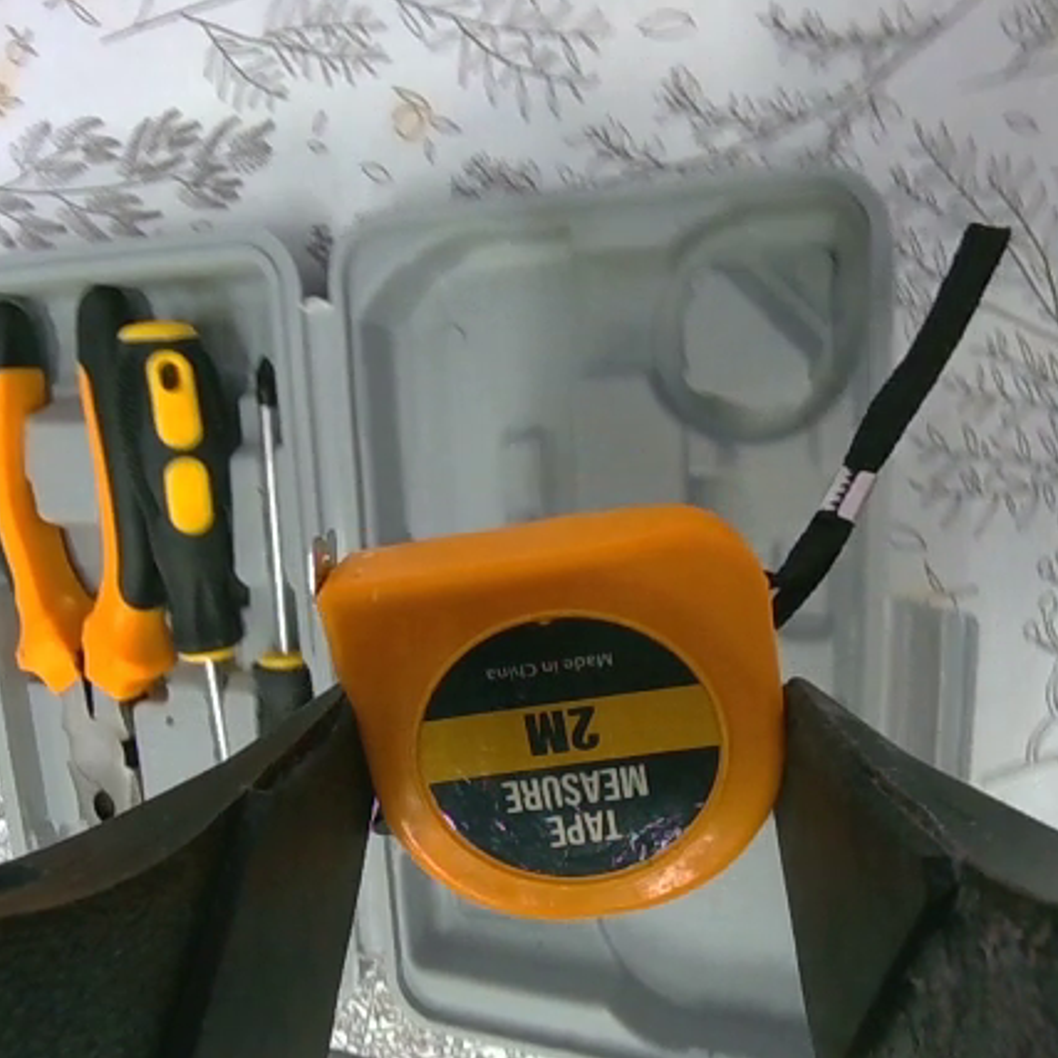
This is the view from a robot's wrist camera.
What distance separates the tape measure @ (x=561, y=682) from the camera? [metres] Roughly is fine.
0.13 m
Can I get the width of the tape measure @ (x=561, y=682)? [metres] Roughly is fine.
0.06 m
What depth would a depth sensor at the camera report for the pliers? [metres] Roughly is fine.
0.26 m
